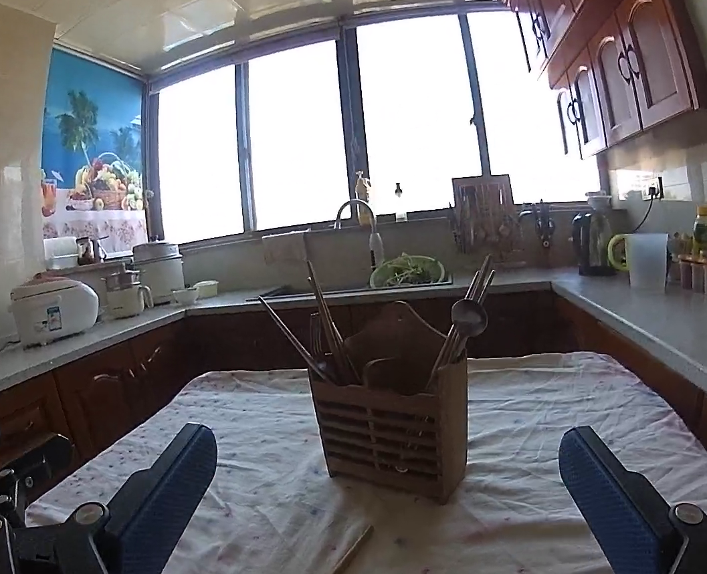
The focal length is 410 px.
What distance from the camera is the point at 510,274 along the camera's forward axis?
1.531 metres

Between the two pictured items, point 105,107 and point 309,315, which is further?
point 105,107

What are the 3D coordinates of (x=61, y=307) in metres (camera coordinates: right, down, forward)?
(-1.018, 0.055, 1.171)

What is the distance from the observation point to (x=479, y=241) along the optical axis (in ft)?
5.563

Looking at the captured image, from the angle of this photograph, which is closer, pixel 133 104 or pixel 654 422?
pixel 654 422

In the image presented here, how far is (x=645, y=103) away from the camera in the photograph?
865 mm

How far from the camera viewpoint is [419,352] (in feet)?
1.353

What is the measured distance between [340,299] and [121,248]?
1479 mm

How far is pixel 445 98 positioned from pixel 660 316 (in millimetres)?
1721

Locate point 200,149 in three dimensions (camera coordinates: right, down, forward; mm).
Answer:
(-959, -857, 2342)

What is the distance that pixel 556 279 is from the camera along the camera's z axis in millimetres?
1303

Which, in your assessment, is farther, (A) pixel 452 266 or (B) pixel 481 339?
(A) pixel 452 266

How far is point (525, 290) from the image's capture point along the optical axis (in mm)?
1321

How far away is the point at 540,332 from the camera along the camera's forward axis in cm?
132.5

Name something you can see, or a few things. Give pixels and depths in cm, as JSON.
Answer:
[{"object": "wooden utensil holder", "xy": [392, 437], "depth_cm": 37.2}]

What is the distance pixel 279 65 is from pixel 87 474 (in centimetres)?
236.1

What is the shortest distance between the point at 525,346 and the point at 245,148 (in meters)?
1.849

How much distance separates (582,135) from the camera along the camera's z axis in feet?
4.735
